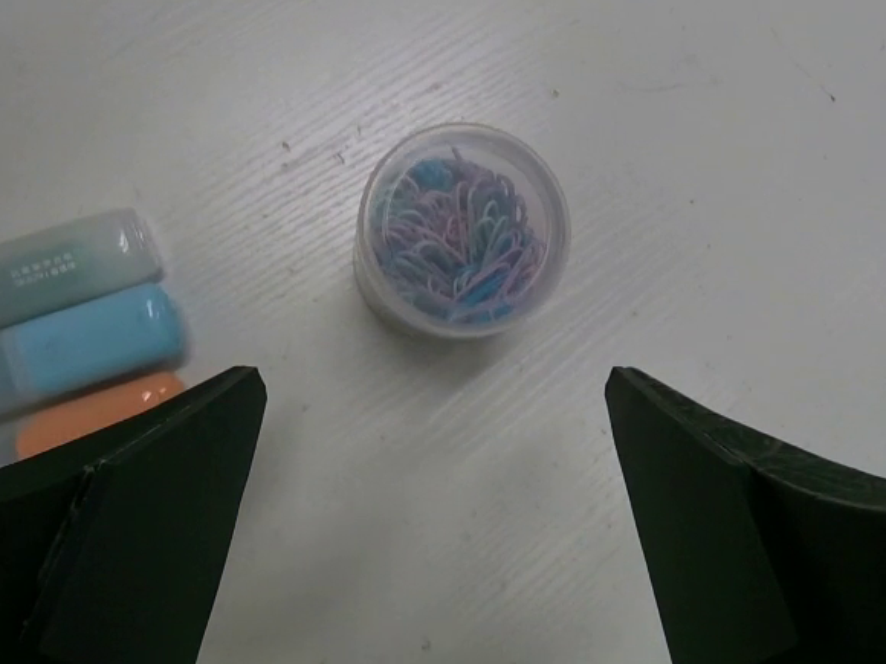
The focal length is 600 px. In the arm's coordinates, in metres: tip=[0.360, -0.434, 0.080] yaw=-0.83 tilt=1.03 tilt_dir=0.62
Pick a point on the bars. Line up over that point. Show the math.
Bars: at (71, 321)
Where the gripper would land: (407, 382)
Error right in the image: about -0.101 m
Error up in the image: about 0.019 m
Image right, in the arm's axes = (cos(yaw), sin(yaw)) = (cos(-0.83), sin(-0.83)) = (0.675, -0.738)
Image up, in the arm's axes = (-sin(yaw), cos(yaw)) = (0.738, 0.675)
Move = error right * image right + error up * image up = -0.101 * (0.675, -0.738) + 0.019 * (0.738, 0.675) = (-0.054, 0.087) m
Goal = tip + move = (0.360, -0.434) + (-0.054, 0.087) = (0.306, -0.347) m
Length of the move = sqrt((-0.054)^2 + 0.087^2) = 0.102 m
Lined up before the move (within 0.02 m)? 0.102 >= 0.02, so no
